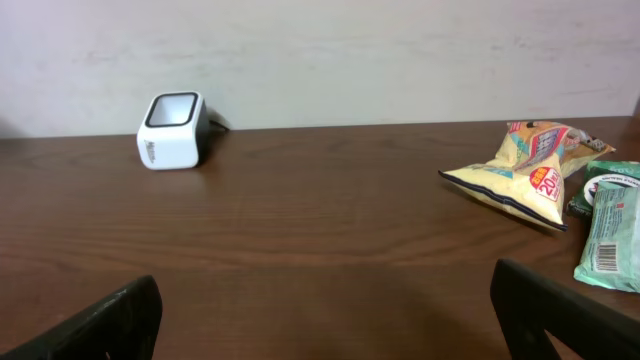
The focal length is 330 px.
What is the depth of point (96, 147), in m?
0.587
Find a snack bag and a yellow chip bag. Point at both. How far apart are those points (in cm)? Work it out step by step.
Snack bag: pixel (618, 173), depth ≈ 35.1 cm
Yellow chip bag: pixel (516, 183), depth ≈ 33.9 cm
Offset across the image ≈ 12.0 cm
Depth offset = 35.1 − 33.9 = 1.2 cm
Straight-line distance = √(offset across the image² + depth offset²) = √(12.0² + 1.2²) = 12.1 cm
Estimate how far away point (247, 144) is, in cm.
56.7
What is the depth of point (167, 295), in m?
0.300
